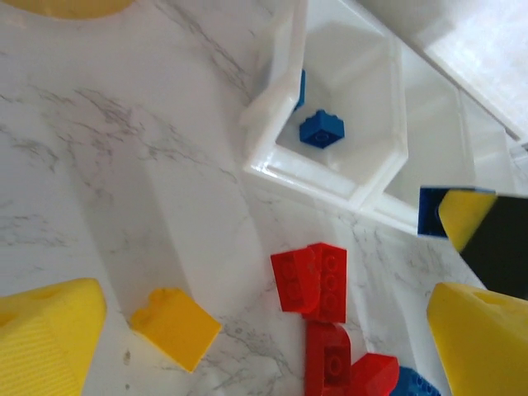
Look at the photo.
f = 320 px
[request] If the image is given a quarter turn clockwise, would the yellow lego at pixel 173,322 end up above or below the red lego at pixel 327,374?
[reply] Above
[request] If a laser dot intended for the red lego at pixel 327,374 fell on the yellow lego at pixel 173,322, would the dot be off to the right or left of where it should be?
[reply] Left
